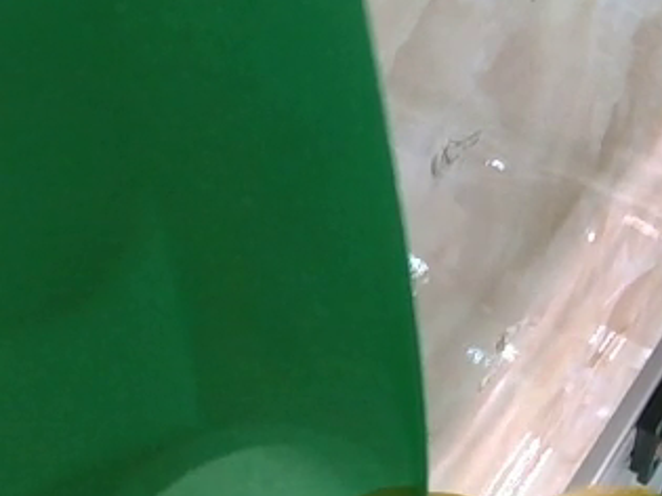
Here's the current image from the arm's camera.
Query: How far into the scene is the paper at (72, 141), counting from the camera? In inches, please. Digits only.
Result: 3.0
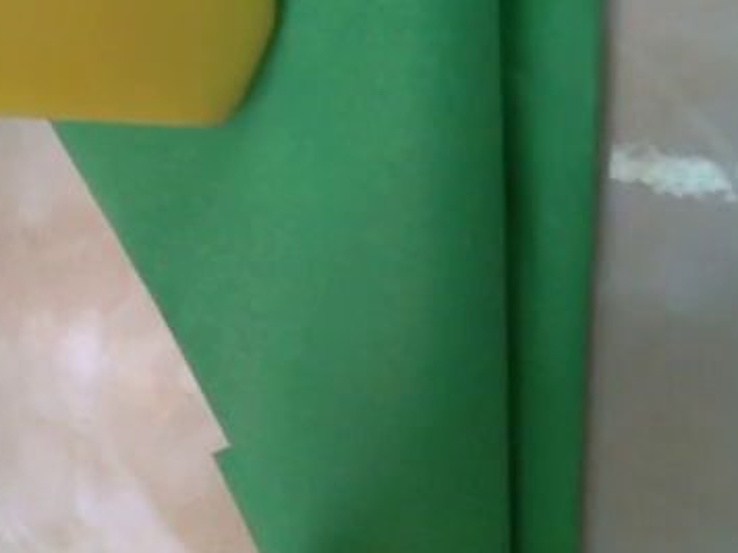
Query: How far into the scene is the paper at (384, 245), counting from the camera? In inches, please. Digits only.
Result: 3.4
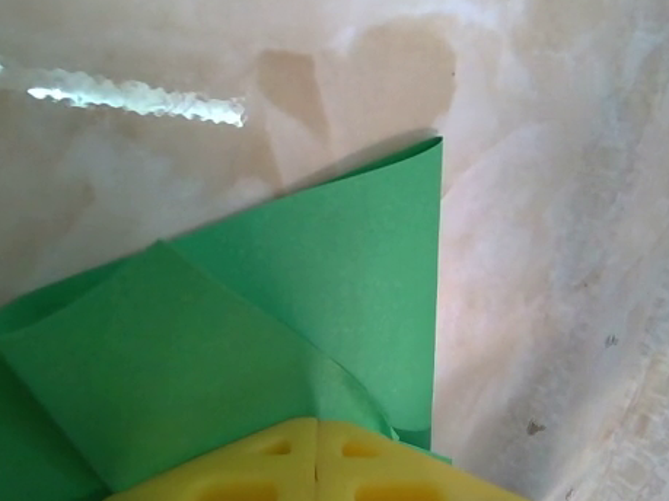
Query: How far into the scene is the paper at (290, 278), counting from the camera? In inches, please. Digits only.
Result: 3.1
